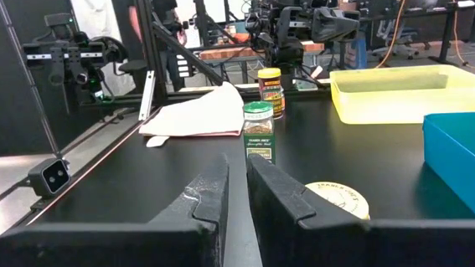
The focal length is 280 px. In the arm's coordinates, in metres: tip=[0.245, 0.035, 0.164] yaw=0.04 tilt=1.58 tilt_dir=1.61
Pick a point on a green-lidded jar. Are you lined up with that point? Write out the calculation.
Green-lidded jar: at (260, 140)
Spot straight below the gripper: below the image
Offset right in the image ≈ 0.037 m
Offset up in the image ≈ 0.260 m
Image right, in the arm's axes = (cos(yaw), sin(yaw)) = (cos(0.04), sin(0.04)) = (0.999, 0.040)
Image up, in the arm's axes = (-sin(yaw), cos(yaw)) = (-0.040, 0.999)
Move = offset right · image right + offset up · image up = 0.037 · (0.999, 0.040) + 0.260 · (-0.040, 0.999) = (0.027, 0.261) m
New position = tip + move = (0.245, 0.035) + (0.027, 0.261) = (0.272, 0.296) m
Length of the move = √(0.027² + 0.261²) = 0.262 m
Lined up (within 0.02 m)? 0.262 ≥ 0.02, so no
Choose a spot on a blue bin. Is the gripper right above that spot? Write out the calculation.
Blue bin: at (449, 151)
Spot straight below the gripper: below the image
Offset right in the image ≈ 0.253 m
Offset up in the image ≈ 0.195 m
Image right, in the arm's axes = (cos(yaw), sin(yaw)) = (cos(0.04), sin(0.04)) = (0.999, 0.040)
Image up, in the arm's axes = (-sin(yaw), cos(yaw)) = (-0.040, 0.999)
Move = offset right · image right + offset up · image up = 0.253 · (0.999, 0.040) + 0.195 · (-0.040, 0.999) = (0.245, 0.205) m
New position = tip + move = (0.245, 0.035) + (0.245, 0.205) = (0.490, 0.240) m
Length of the move = √(0.245² + 0.205²) = 0.319 m
Lined up (within 0.02 m)? 0.319 ≥ 0.02, so no
